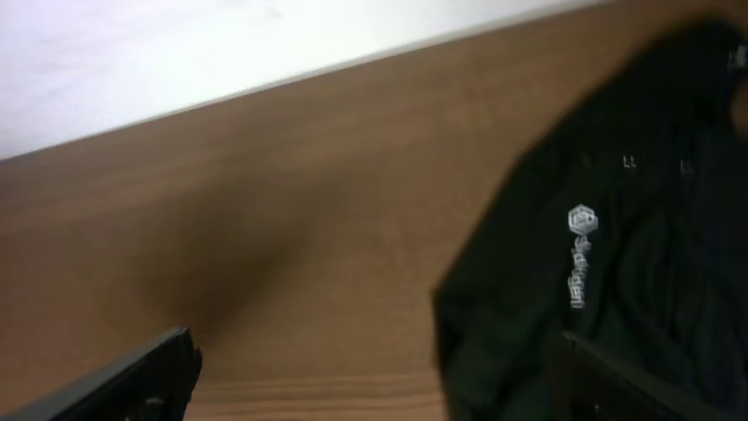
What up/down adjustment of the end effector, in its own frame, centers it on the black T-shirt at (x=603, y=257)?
down by 9.4 cm
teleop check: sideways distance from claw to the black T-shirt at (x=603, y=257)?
right by 19.1 cm
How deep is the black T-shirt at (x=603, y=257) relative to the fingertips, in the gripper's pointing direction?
19.6 cm
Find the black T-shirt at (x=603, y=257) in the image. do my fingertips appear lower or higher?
lower
